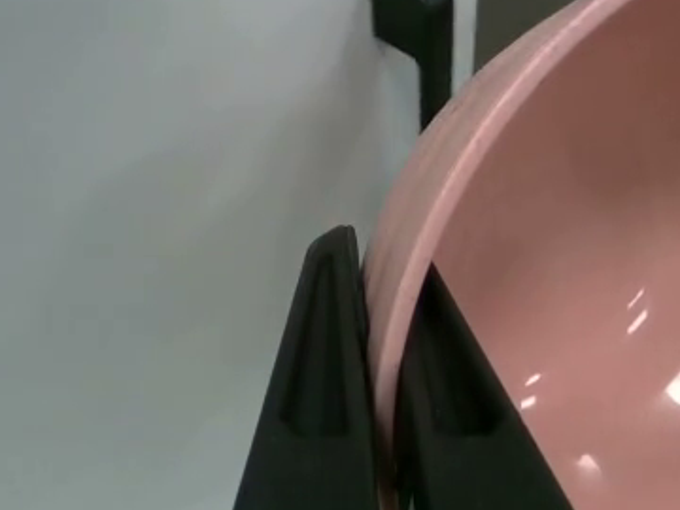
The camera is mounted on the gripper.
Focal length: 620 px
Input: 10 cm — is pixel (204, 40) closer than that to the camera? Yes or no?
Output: No
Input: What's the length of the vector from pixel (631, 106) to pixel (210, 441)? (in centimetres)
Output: 19.5 cm
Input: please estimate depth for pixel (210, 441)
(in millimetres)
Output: 250 mm
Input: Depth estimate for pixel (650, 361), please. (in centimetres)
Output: 15.7 cm
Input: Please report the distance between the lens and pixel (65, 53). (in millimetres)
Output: 136 mm
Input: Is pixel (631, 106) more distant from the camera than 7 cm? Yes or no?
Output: Yes
